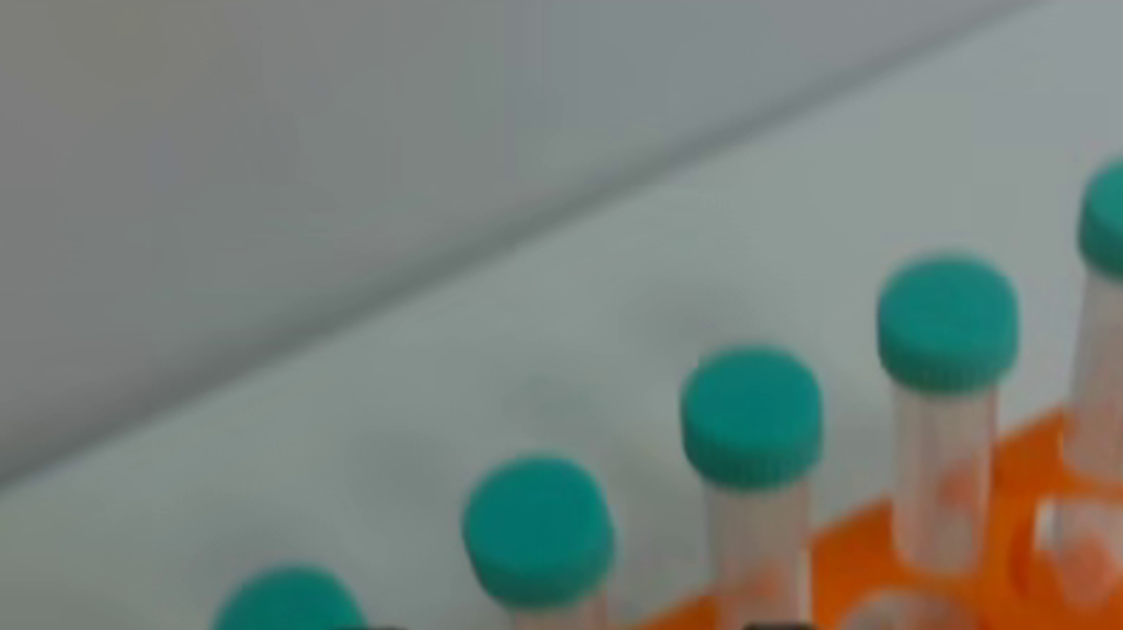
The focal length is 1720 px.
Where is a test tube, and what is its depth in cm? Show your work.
Pixel: (537, 528)
Endpoints: (468, 554), (614, 554)
Size in pixels = 614 - 468 = 146 px
True size ≈ 1.9 cm
Distance from the camera = focal length · true size / size in pixels = 1720 · 1.9 / 146 = 22.4 cm
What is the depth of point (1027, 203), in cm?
42.9
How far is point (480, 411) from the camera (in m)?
0.40
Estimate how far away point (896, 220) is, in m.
0.43
